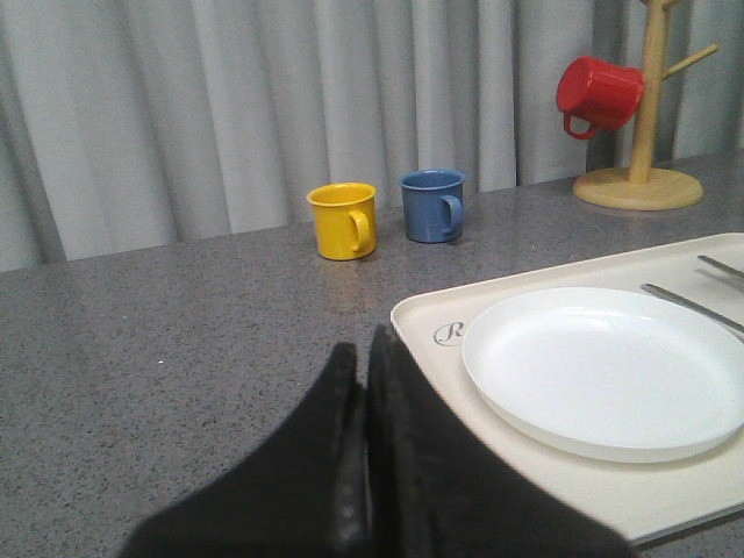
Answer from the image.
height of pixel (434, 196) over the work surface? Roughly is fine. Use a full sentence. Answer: Relative to the work surface, the height of pixel (434, 196) is 57 millimetres.
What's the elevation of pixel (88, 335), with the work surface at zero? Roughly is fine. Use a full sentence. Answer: Relative to the work surface, the height of pixel (88, 335) is 0 millimetres.
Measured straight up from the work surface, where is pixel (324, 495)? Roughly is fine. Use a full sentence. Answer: Pixel (324, 495) is 198 millimetres above the work surface.
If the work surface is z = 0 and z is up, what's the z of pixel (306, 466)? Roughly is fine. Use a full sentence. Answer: Measured up from the work surface, pixel (306, 466) is at 196 millimetres.
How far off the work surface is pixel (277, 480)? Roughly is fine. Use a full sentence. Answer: Pixel (277, 480) is 198 millimetres above the work surface.
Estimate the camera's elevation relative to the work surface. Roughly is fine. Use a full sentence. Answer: The lens's height over the work surface is 247 millimetres.
